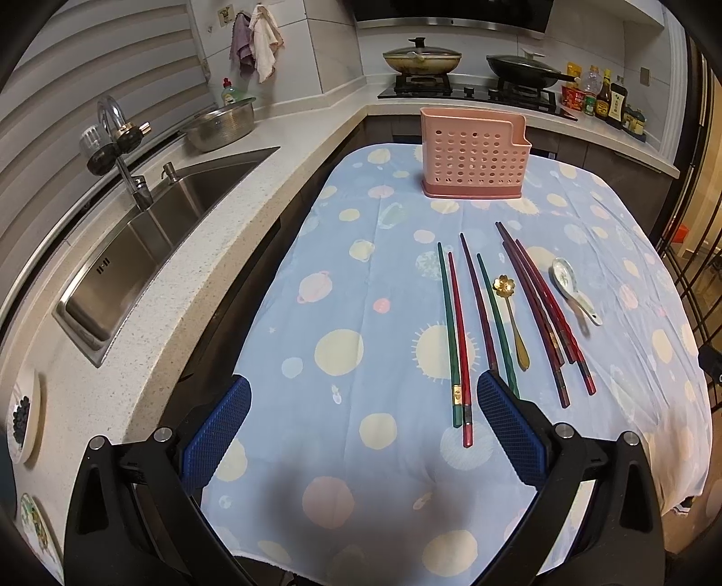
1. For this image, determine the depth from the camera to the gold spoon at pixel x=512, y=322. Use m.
Approximately 0.274 m.
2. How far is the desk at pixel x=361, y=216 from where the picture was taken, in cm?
Approximately 42.0 cm.
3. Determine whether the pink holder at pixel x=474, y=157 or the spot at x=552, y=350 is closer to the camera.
The spot at x=552, y=350.
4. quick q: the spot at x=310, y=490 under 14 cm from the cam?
No.
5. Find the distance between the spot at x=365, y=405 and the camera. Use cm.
Approximately 24.1 cm.
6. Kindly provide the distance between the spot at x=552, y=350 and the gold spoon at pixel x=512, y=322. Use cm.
Approximately 5.7 cm.
